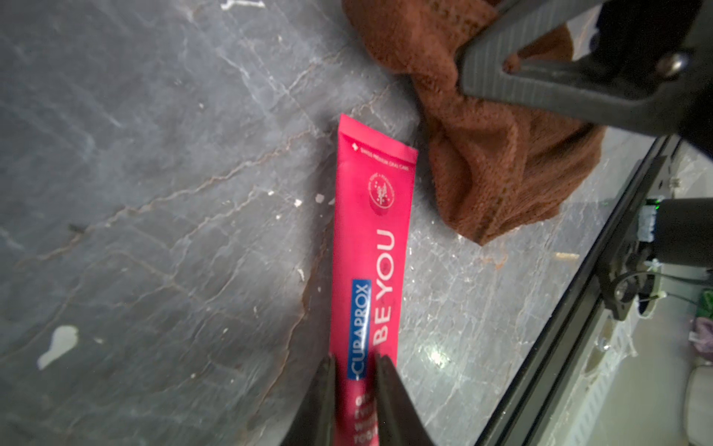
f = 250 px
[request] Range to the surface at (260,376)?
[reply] 97 millimetres
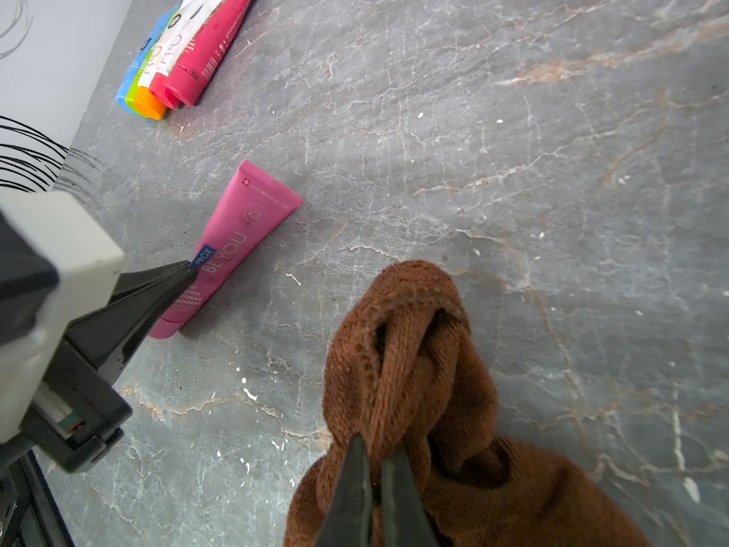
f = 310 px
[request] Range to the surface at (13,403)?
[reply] 116 millimetres
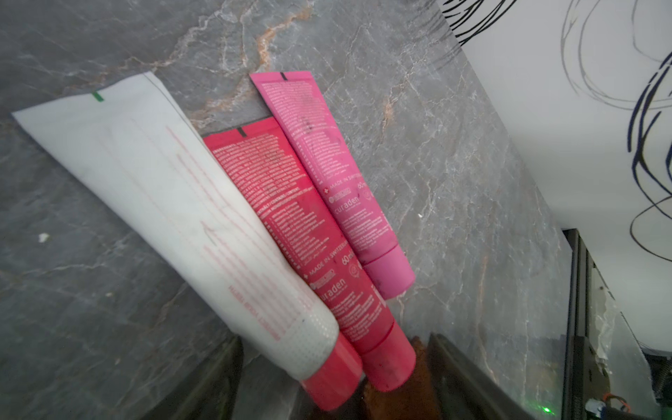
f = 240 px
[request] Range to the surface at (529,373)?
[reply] 228 millimetres
